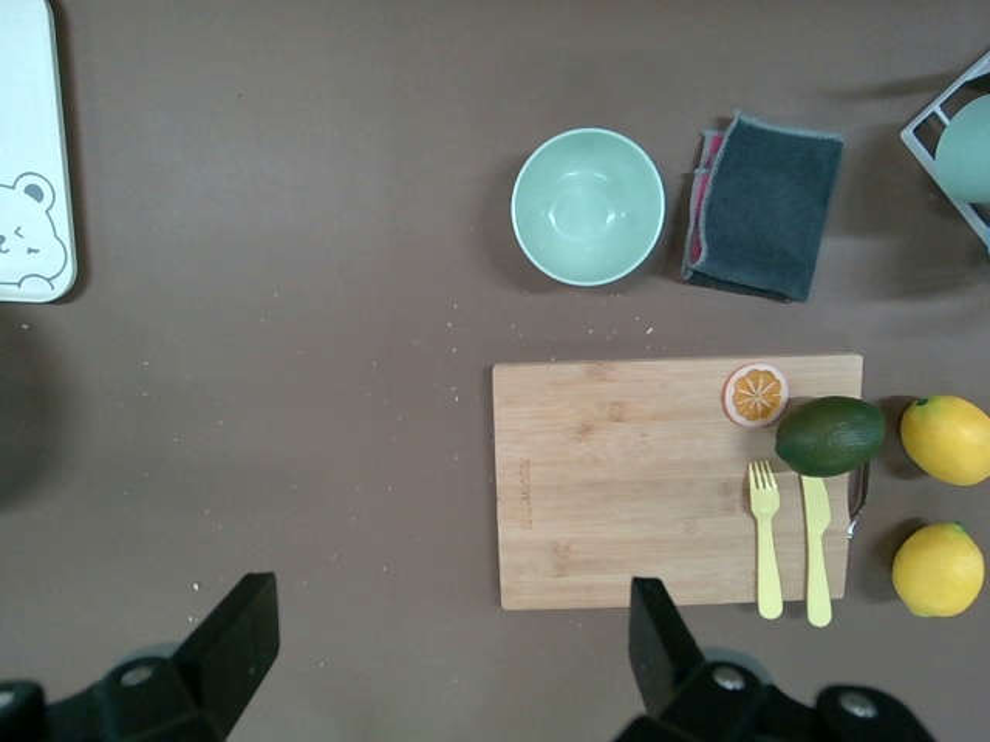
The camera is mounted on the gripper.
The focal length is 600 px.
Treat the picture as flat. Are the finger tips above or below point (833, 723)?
above

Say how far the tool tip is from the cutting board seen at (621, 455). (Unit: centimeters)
about 39.7 cm

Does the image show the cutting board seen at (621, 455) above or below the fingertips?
above

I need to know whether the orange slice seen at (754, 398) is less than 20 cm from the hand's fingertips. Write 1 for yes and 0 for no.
0

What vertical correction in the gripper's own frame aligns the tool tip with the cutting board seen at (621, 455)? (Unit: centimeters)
down: 5.8 cm

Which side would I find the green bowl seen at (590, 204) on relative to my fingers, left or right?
right

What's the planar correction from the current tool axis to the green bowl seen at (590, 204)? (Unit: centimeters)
right: 9.0 cm / up: 16.1 cm

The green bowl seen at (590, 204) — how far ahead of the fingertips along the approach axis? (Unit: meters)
about 0.357 m

